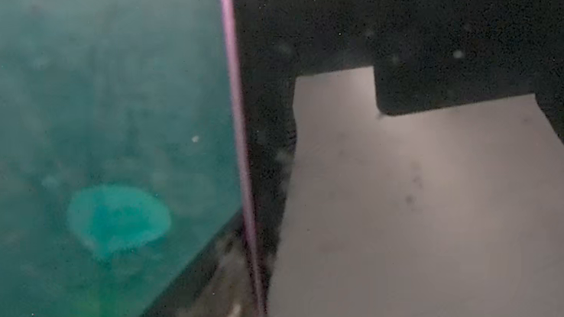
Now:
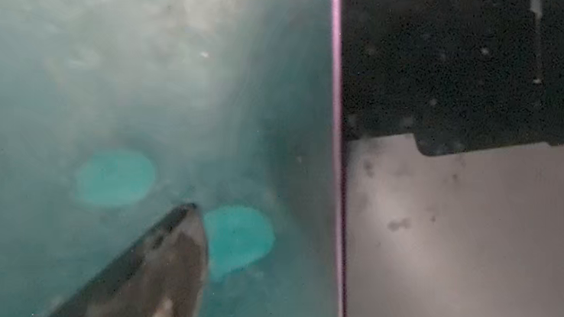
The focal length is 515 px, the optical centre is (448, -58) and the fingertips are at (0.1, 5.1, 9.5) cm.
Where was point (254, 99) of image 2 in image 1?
[123, 66]
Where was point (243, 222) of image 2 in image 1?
[127, 202]
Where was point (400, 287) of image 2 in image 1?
[334, 276]
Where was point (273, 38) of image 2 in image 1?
out of view
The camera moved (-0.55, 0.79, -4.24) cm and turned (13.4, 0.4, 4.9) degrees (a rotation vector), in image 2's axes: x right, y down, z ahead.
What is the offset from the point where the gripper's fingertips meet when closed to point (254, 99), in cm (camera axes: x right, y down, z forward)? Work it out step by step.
In image 1: (123, 66)
Lens distortion: small
Without the rotation = (123, 66) rotated by (-13.4, -0.4, -4.9) degrees = (104, 236)
Disparity in x = 104 - 254 = -150 px
Pixels from centre = 104 - 448 = -344 px
Depth = (focal length * move right - pixels from centre * move ahead) / disparity = (515 * (-0.55) - (-344) * (-4.24)) / (-150) = (-283.25 - 1458.56) / (-150) = -1741.81 / (-150) = 11.6 cm
Right of the camera: about -4.4 cm
Down from the camera: about 3.3 cm
Offset = (right, down, depth) - fingertips = (-4.4, 3.3, 11.6) - (0.1, 5.1, 9.5) = (-4.5, -1.8, 2.1) cm
Between the fingers? no
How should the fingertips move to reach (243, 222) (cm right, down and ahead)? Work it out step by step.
In image 1: (127, 202)
Lens distortion: small
Without the rotation = (127, 202) rotated by (-13.4, -0.4, -4.9) degrees = (98, 413)
Disparity in y = 413 - 222 = 191 px
Pixels from centre = 413 - (-58) = 471 px
Depth = (focal length * move down - pixels from centre * move ahead) / disparity = (515 * 0.79 - 471 * (-4.24)) / 191 = (406.85 - (-1997.04)) / 191 = 2403.89 / 191 = 12.6 cm
Right of the camera: about -5.0 cm
Down from the camera: about 6.4 cm
Offset = (right, down, depth) - fingertips = (-5.0, 6.4, 12.6) - (0.1, 5.1, 9.5) = (-5.1, 1.3, 3.1) cm
Between the fingers? no
